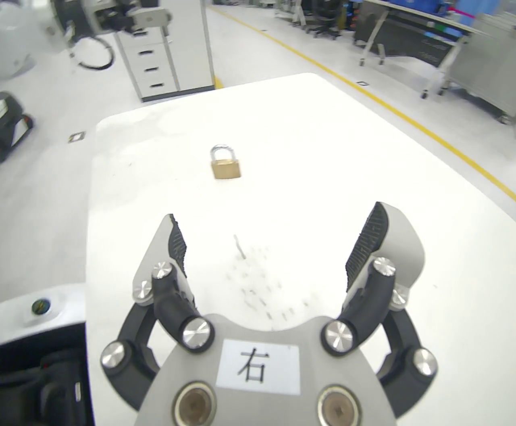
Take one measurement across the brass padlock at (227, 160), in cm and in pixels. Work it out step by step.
True span ≈ 4.0 cm
Opposite edges: (211, 164), (237, 159)
Apparent span = √((237 − 211)² + (164 − 159)²) = 26 px
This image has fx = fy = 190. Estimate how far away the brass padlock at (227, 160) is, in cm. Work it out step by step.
Distance = focal length × true span ÷ apparent span = 190 × 4.0 ÷ 26 = 29.2 cm
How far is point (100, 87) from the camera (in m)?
2.188
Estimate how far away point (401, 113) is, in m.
1.780
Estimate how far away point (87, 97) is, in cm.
207.1
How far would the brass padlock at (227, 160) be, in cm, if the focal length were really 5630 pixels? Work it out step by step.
Distance = focal length × true span ÷ apparent span = 5630 × 4.0 ÷ 26 = 866.2 cm
